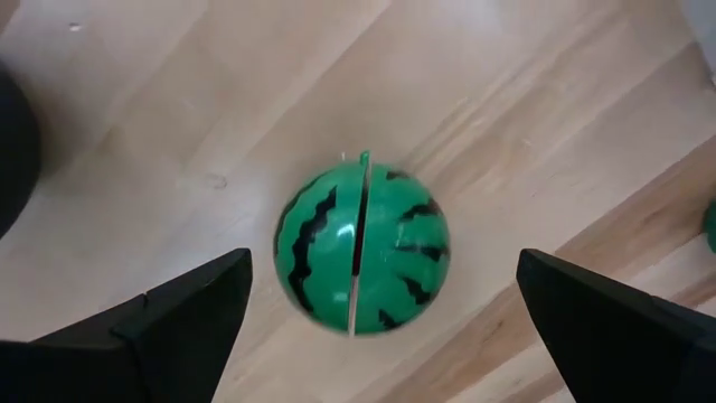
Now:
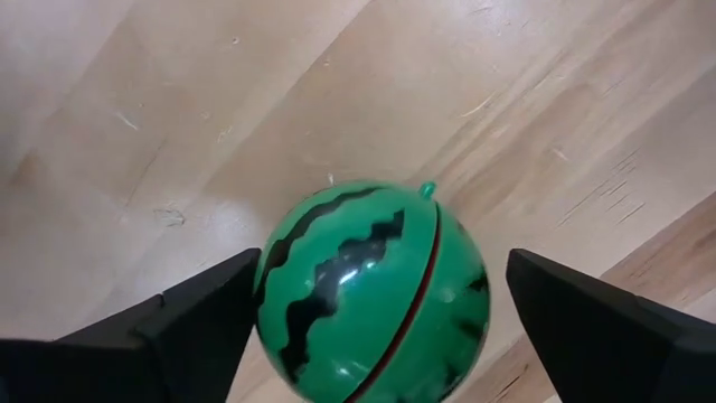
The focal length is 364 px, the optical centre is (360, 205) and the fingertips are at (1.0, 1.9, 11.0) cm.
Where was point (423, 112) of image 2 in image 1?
[417, 104]
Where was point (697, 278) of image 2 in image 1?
[642, 252]
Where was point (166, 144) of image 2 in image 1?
[217, 123]
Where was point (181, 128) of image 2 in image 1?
[230, 110]
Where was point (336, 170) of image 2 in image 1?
[347, 149]
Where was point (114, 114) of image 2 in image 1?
[180, 98]
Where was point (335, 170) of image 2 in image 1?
[346, 149]
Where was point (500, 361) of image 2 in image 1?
[478, 317]
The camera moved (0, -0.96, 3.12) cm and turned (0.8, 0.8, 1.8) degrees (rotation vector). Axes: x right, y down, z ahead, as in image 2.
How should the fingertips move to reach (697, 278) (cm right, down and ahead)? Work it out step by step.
In image 1: (642, 252)
Lens distortion: small
Without the rotation = (642, 252) rotated by (-0.8, -0.8, -1.8) degrees = (636, 248)
Disparity in x = 636 − 697 = -61 px
Pixels from centre = 636 − 360 = 276 px
Depth = (focal length × move right − pixels from centre × move ahead) / disparity = (364 × 0 − 276 × 3.12) / (-61) = (0 − 861.12) / (-61) = -861.12 / (-61) = 14.1 cm
Right of the camera ≈ 13.3 cm
Down from the camera ≈ 2.9 cm
From the fingertips = (right, down, depth) − fingertips = (13.3, 2.9, 14.1) − (1.0, 1.9, 11.0) = (12.3, 1.0, 3.1) cm
If I closed now, would that point be between the fingertips? no
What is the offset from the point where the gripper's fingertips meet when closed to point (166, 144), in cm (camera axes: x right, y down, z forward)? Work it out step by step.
In image 1: (217, 123)
Lens distortion: small
Without the rotation = (217, 123) rotated by (-0.8, -0.8, -1.8) degrees = (209, 132)
Disparity in x = 209 − 166 = 43 px
Pixels from centre = 209 − 360 = -151 px
Depth = (focal length × move right − pixels from centre × move ahead) / disparity = (364 × 0 − (-151) × 3.12) / 43 = (0 − (-471.12)) / 43 = 471.12 / 43 = 11.0 cm
Right of the camera = (x − centre x) × depth / focal length = (166 − 360) × 11.0 / 364 = -5.9 cm
Down from the camera = (y − centre y) × depth / focal length = (144 − 205) × 11.0 / 364 = -1.8 cm
From the fingertips = (right, down, depth) − fingertips = (-5.9, -1.8, 11.0) − (1.0, 1.9, 11.0) = (-6.9, -3.7, 0.0) cm
If I closed now, would that point be between the fingertips? no
